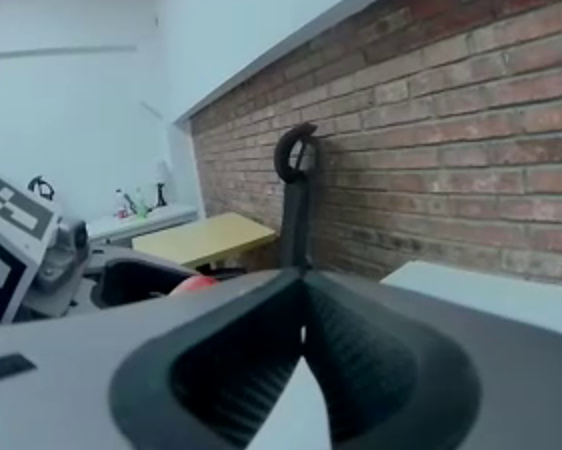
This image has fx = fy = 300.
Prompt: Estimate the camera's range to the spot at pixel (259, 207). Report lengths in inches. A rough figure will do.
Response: The spot at pixel (259, 207) sits about 58 in away.

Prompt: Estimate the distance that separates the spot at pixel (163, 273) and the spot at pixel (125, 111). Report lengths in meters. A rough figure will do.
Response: Roughly 2.18 m.

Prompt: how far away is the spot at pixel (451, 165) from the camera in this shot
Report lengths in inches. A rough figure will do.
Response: Around 23 in.

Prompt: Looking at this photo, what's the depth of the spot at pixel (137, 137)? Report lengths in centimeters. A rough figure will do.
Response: Its depth is about 209 cm.

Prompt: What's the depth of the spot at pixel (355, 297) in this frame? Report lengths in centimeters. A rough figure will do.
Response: Approximately 10 cm.

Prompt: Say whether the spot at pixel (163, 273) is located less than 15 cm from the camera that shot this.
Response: no

